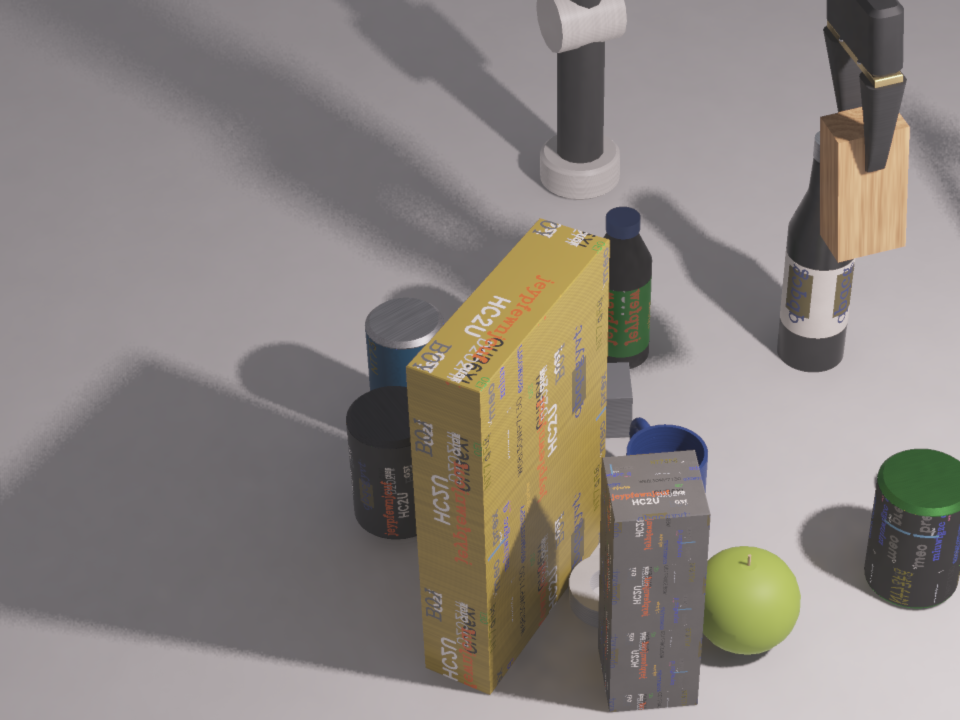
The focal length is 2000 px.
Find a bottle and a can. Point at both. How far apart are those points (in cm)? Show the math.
Bottle: at (628, 288), depth ≈ 174.0 cm
Can: at (915, 529), depth ≈ 151.4 cm
Difference in the image plane ≈ 27.6 cm
Depth difference = 174.0 − 151.4 = 22.6 cm
Distance = √(difference in the image plane² + depth difference²) = √(27.6² + 22.6²) = 35.7 cm
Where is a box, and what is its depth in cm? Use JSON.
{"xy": [652, 579], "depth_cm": 141.1}
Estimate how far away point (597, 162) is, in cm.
198.7
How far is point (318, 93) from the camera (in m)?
2.160
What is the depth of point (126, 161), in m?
2.071
